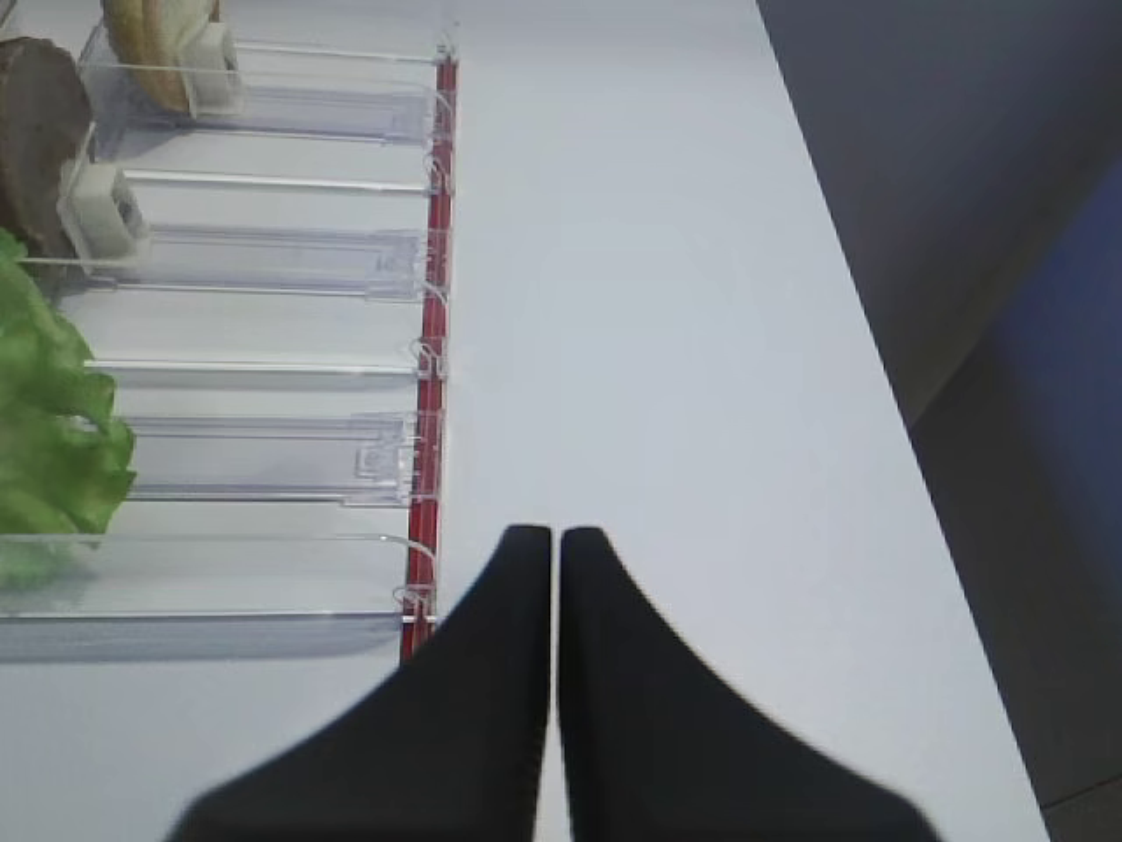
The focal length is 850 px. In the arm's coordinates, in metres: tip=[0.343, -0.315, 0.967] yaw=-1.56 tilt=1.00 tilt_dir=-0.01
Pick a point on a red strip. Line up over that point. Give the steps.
Red strip: at (433, 323)
Where the gripper would land: (536, 810)
Gap right in the picture ≈ -0.050 m
Gap up in the picture ≈ 0.195 m
Picture right, in the arm's axes = (cos(yaw), sin(yaw)) = (cos(-1.56), sin(-1.56)) = (0.011, -1.000)
Picture up, in the arm's axes = (-sin(yaw), cos(yaw)) = (1.000, 0.011)
Move = gap right × picture right + gap up × picture up = -0.050 × (0.011, -1.000) + 0.195 × (1.000, 0.011) = (0.194, 0.052) m
New position = tip + move = (0.343, -0.315) + (0.194, 0.052) = (0.537, -0.263) m
Length of the move = √(0.194² + 0.052²) = 0.201 m
Lined up to begin with (within 0.02 m)? 0.201 ≥ 0.02, so no
